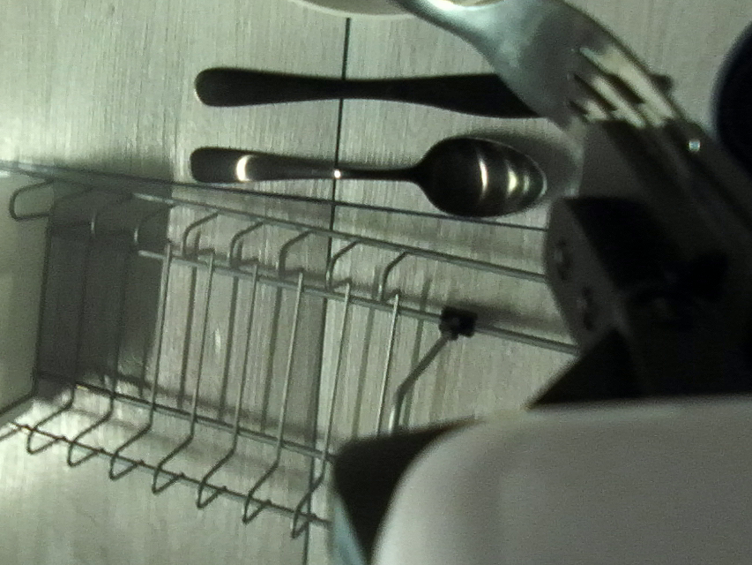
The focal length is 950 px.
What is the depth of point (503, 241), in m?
0.478
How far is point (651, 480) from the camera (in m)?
0.077
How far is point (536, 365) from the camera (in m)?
0.478
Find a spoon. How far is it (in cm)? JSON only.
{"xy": [474, 175], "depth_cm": 45.2}
